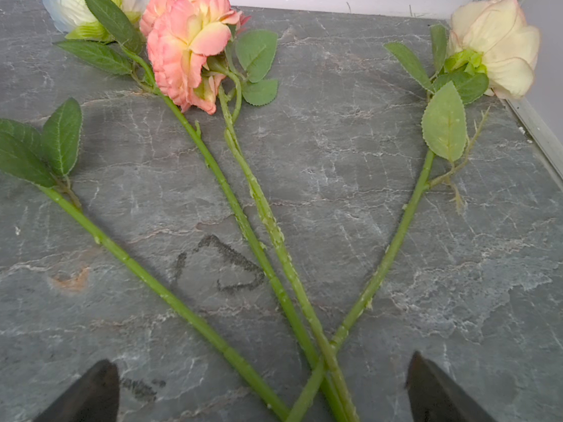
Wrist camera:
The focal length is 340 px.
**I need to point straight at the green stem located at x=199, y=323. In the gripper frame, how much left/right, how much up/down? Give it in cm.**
left by 2.9 / down by 4.2

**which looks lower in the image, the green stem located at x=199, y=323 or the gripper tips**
the gripper tips

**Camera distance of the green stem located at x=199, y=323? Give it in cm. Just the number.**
16.4

